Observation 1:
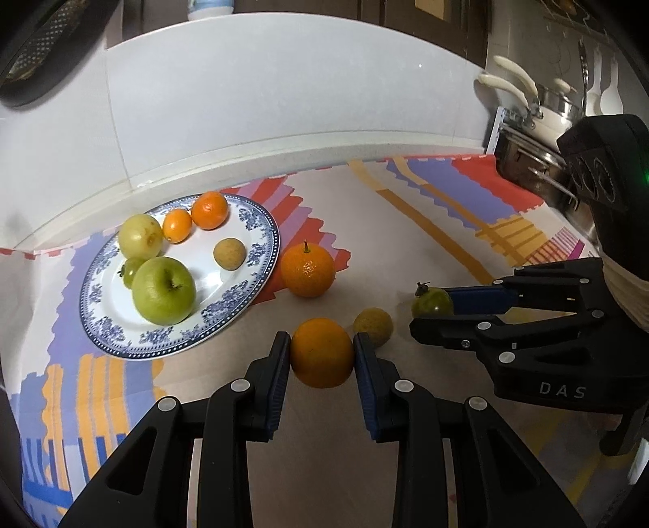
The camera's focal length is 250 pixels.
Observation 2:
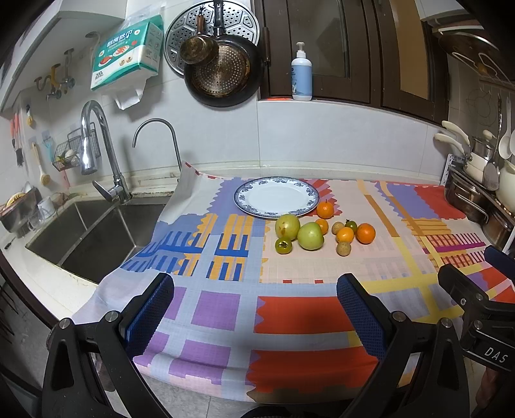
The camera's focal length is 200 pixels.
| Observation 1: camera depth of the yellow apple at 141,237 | 18.3 cm |
